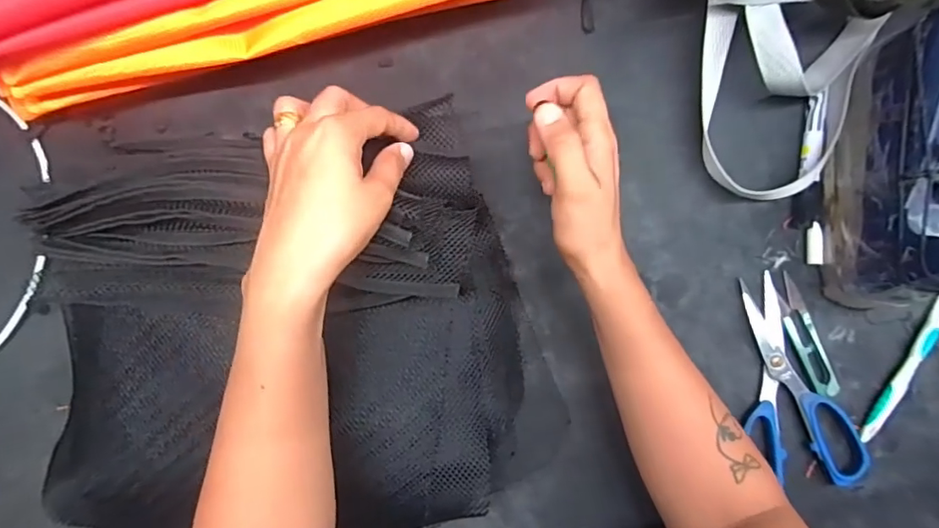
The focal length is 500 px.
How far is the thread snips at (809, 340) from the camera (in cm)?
40.8
